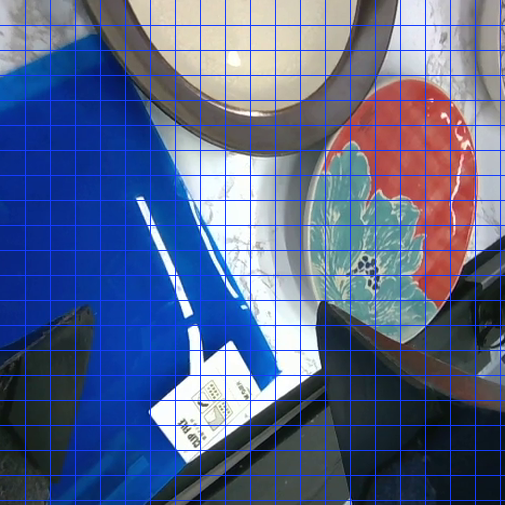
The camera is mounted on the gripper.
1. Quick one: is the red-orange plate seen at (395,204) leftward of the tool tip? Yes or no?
no
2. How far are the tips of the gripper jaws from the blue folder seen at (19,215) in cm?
11.8
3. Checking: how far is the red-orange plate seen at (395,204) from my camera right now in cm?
35.4
